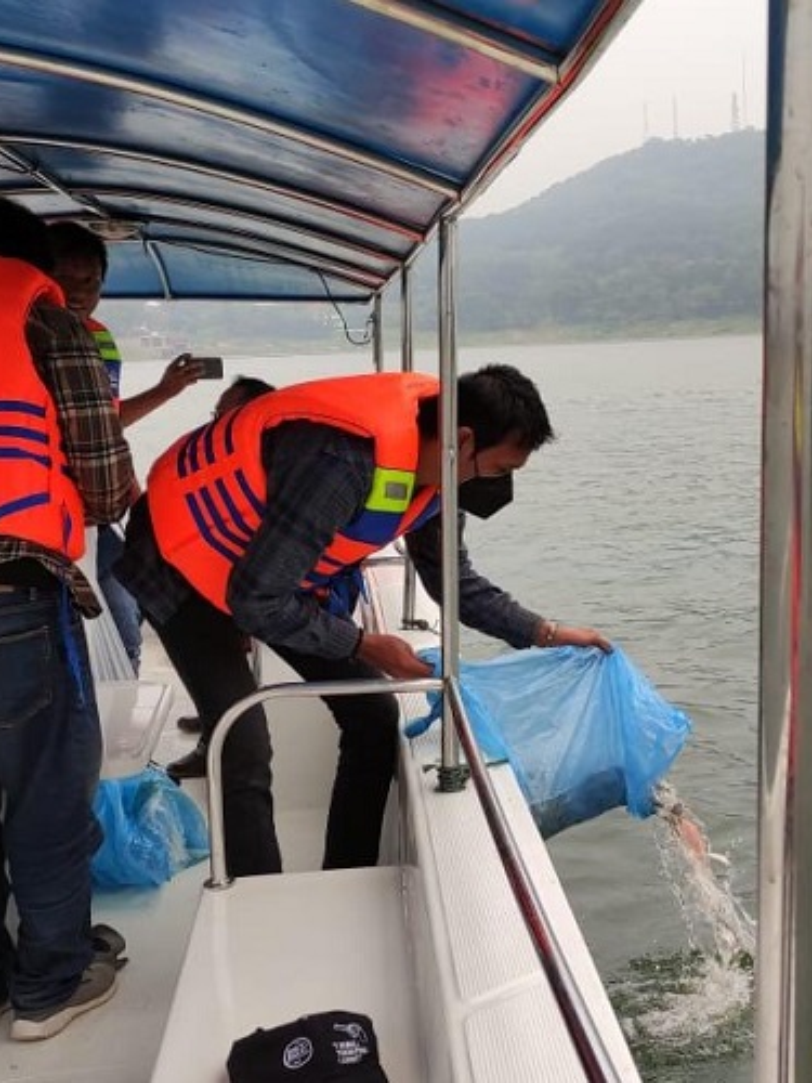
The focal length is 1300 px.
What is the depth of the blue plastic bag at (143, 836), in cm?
323.2
